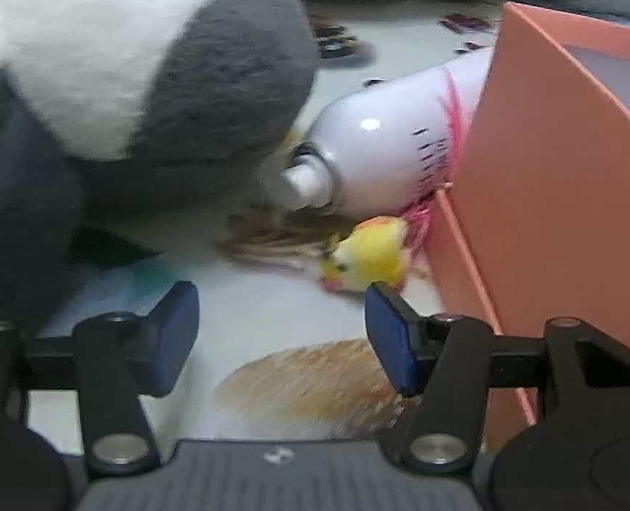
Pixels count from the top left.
**Question:** Need to know the nearer one: the spot at (599, 52) or the spot at (100, 338).
**Answer:** spot at (100, 338)

**Question:** Give an estimate of the distance between the spot at (599, 52) and the spot at (187, 244). Answer in millimetres. Number only.
**Answer:** 200

**Question:** Depth ordering question: the spot at (252, 95) in front of the spot at (245, 251) relative to the camera?
**Answer:** yes

**Question:** Camera-to-spot at (132, 28) range (millimetres)? Number only.
**Answer:** 171

**Question:** Estimate the camera's range to the spot at (163, 266). Answer in millimetres. Number only.
**Answer:** 224

**Question:** Find the real distance, not the image one, between the spot at (100, 338) and the spot at (132, 28). Answer in millimetres. Number only.
**Answer:** 128

